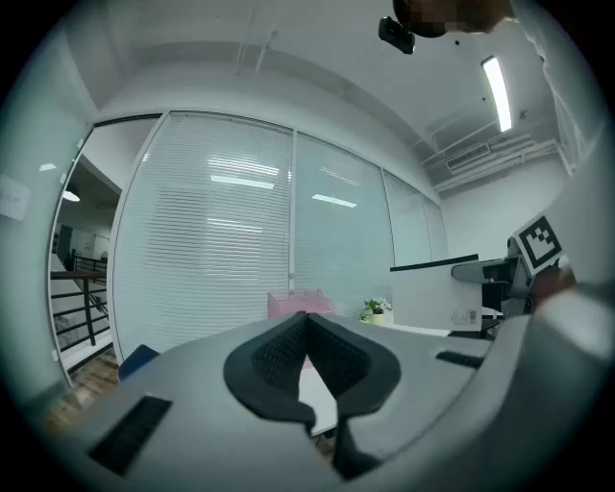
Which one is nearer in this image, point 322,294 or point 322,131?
point 322,294

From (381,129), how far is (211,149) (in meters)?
2.771

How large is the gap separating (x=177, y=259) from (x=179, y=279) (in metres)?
0.105

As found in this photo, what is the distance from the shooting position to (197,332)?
602 millimetres

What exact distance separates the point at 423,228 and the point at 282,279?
2.268 meters

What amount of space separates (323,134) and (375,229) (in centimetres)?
112.1

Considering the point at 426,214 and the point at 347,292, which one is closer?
the point at 347,292

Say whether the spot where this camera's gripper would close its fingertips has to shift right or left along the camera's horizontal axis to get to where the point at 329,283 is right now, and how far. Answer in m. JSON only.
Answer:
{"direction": "right", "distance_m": 0.147}

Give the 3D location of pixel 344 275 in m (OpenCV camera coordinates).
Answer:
(0.282, 0.232, 1.064)

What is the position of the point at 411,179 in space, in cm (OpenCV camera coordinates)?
(182.1, -114.4, 207.9)

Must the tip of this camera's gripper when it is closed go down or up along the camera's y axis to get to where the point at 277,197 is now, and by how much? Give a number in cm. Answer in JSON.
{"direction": "up", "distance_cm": 37.9}

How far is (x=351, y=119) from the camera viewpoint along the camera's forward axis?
163.6 cm

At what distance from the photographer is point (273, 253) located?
87.6 centimetres

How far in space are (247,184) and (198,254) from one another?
0.530 m

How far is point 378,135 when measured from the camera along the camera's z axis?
188.3 cm

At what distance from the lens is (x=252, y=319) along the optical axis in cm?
74.5

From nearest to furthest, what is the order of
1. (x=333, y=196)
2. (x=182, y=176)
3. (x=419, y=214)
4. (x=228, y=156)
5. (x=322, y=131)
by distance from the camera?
(x=182, y=176)
(x=228, y=156)
(x=333, y=196)
(x=322, y=131)
(x=419, y=214)

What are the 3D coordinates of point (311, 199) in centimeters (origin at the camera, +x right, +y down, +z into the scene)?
(3.5, -34.4, 106.6)

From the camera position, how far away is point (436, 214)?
2405mm

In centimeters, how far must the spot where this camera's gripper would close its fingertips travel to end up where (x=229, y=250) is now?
80.0

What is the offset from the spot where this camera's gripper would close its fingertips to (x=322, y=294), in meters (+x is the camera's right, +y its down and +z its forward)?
(0.088, 0.260, 0.769)

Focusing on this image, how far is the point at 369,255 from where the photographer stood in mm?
1223

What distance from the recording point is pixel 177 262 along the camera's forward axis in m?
0.629

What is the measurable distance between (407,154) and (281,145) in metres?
2.812

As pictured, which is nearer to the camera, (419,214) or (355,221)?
(355,221)

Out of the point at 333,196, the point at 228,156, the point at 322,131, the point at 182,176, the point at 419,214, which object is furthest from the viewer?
the point at 419,214

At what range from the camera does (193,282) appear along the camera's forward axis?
65.2 centimetres
